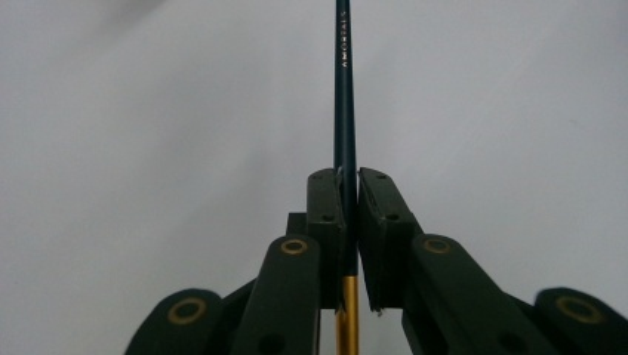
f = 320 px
Depth check: is point (120, 122) in front of the thin dark pencil located at (344, 89) from the camera's point of view? Answer yes or no.
no

For this image, is point (593, 145) less than 370 mm away from the camera? Answer yes or no.
yes

distance from point (120, 122) to the thin dark pencil located at (344, 89)? Answer in a sentence.
The segment joining point (120, 122) and the thin dark pencil located at (344, 89) has a length of 127 mm.

Say the depth of point (359, 99). Answer in a sentence.
Looking through the camera, point (359, 99) is about 171 mm away.

So how far away from us is point (396, 117) in this picture? Answer in a sentence.
The camera is separated from point (396, 117) by 168 mm.

Which one is closer to the lens, point (348, 296) or point (151, 159), in this image? Answer in a sentence.
Of the two, point (348, 296) and point (151, 159), the one nearest the camera is point (348, 296).

Work out how far point (80, 89) is from the camera's viewpoint. Answer in a sentence.
From where the picture was taken, point (80, 89) is about 171 mm away.

